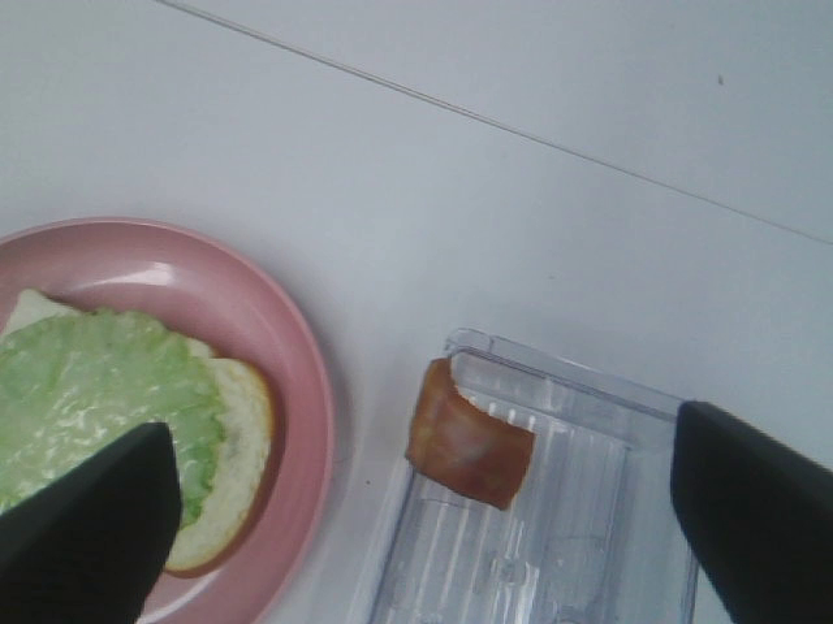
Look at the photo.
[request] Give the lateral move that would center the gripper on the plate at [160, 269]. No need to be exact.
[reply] left: 12 cm
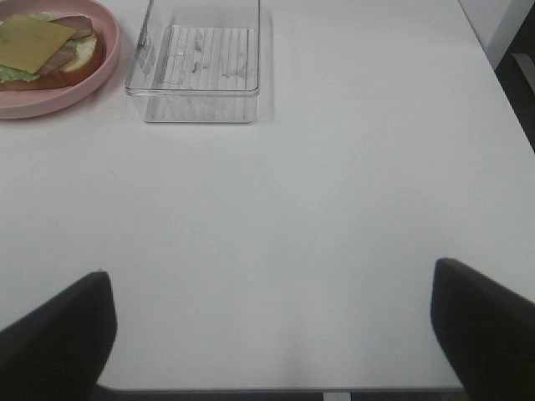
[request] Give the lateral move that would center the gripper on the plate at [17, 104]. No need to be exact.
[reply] left: 26 cm
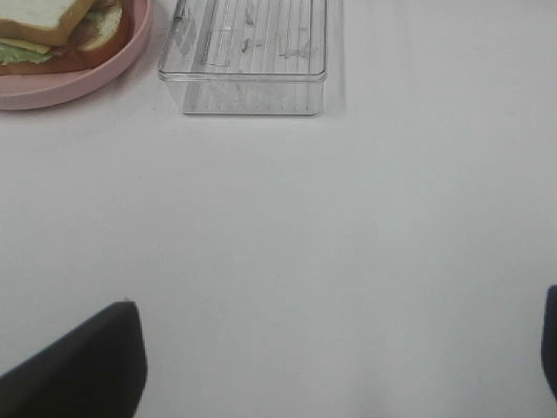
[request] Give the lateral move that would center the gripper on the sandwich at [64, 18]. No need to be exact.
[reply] left: 22 cm
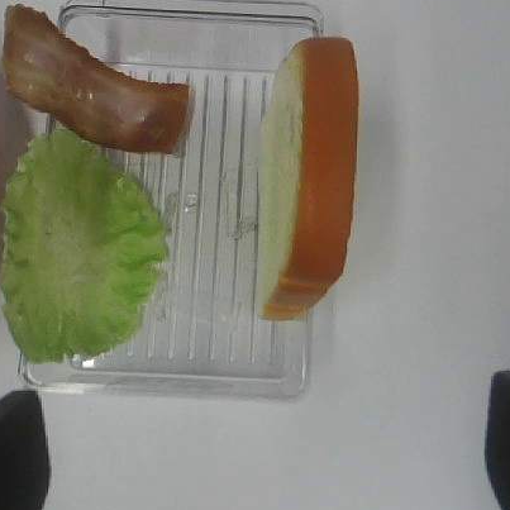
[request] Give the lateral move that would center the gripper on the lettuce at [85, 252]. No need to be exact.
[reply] left: 9 cm
